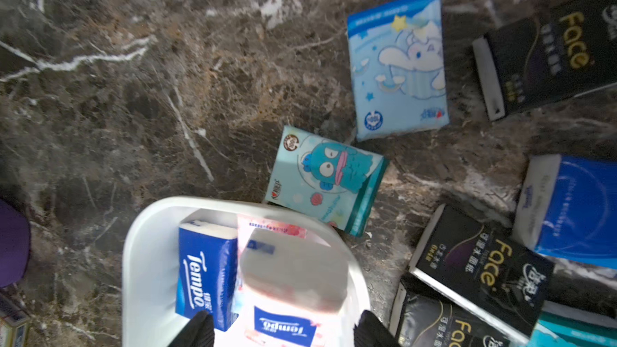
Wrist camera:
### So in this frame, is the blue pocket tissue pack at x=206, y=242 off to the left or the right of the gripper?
Left

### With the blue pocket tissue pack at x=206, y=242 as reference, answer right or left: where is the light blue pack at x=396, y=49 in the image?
Right

